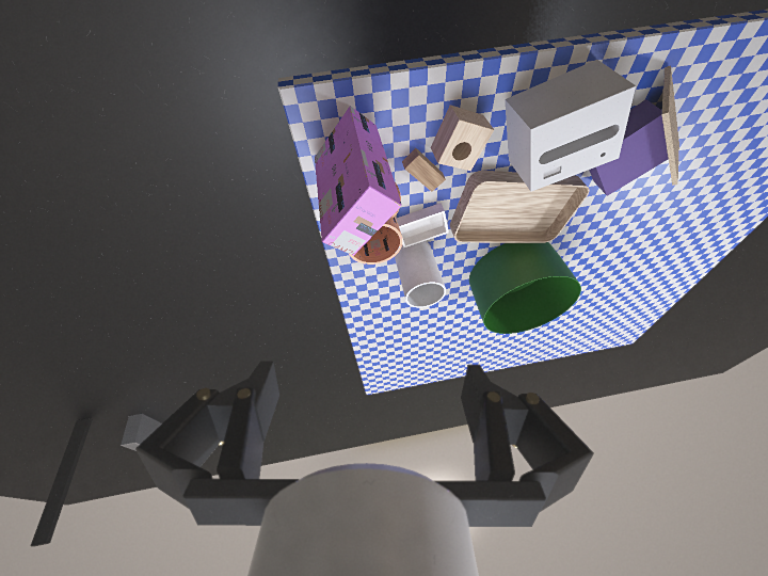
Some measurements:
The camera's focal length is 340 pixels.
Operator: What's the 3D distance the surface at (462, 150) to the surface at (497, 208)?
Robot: 162 millimeters.
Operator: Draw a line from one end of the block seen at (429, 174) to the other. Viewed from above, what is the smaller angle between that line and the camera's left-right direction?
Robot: 45°.
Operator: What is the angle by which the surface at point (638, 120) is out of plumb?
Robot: 0°.
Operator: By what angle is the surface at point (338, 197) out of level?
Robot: 90°.
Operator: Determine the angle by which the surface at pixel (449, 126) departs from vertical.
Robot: 1°.
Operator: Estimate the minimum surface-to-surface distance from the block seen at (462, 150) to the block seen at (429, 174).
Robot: 14 millimeters.
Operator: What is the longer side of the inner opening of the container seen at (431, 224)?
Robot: 75 millimeters.
